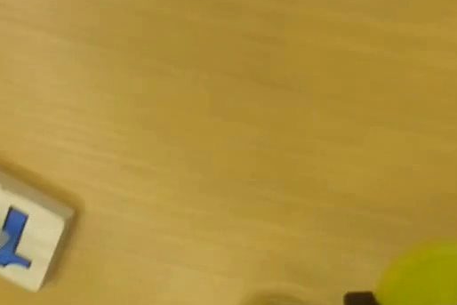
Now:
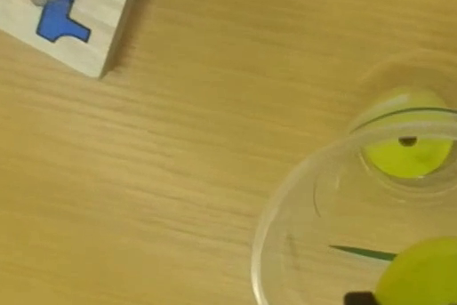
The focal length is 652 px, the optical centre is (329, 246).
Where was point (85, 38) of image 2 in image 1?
[27, 266]
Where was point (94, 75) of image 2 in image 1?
[34, 290]
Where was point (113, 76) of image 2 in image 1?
[50, 285]
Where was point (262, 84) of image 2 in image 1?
[162, 296]
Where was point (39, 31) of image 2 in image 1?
out of view
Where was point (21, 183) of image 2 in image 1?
out of view
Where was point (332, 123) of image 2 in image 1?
out of view
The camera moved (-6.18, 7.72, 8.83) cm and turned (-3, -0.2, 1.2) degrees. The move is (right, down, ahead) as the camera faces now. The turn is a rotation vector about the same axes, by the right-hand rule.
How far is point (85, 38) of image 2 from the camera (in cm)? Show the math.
Match in image 1: (27, 266)
Lens distortion: small
Without the rotation = (27, 266) rotated by (3, 0.2, -1.2) degrees = (30, 238)
Shift in y = 238 − 38 = 200 px
Pixels from centre = 238 − 246 = -8 px
Depth = (focal length × move down − pixels from centre × move ahead) ÷ shift = (652 × 7.72 − (-8) × 8.83) ÷ 200 = (5033.44 − (-70.64)) ÷ 200 = 5104.08 ÷ 200 = 25.5 cm
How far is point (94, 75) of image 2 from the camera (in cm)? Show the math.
Match in image 1: (34, 290)
Lens distortion: small
Without the rotation = (34, 290) rotated by (3, 0.2, -1.2) degrees = (38, 262)
Shift in y = 262 − 75 = 187 px
Pixels from centre = 262 − 246 = 16 px
Depth = (focal length × move down − pixels from centre × move ahead) ÷ shift = (652 × 7.72 − 16 × 8.83) ÷ 187 = (5033.44 − 141.28) ÷ 187 = 4892.16 ÷ 187 = 26.2 cm
